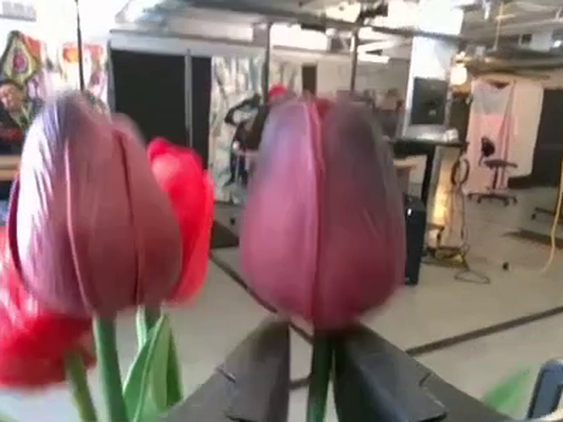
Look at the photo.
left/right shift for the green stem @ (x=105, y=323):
left 47 millimeters
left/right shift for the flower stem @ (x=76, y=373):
left 57 millimeters
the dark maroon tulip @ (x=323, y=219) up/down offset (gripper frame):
up 34 millimeters
